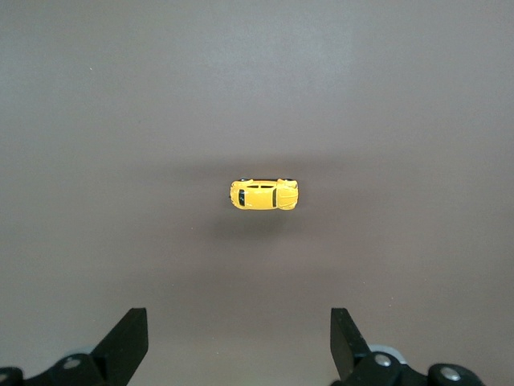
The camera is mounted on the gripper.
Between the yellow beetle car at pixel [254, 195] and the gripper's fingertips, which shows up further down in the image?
the gripper's fingertips

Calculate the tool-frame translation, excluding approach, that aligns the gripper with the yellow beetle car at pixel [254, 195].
right: 0.002 metres / up: 0.038 metres

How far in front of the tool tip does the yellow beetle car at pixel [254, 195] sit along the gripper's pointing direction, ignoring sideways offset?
0.305 metres

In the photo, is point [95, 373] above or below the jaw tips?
below

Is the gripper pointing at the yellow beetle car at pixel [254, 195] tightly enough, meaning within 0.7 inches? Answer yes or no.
no

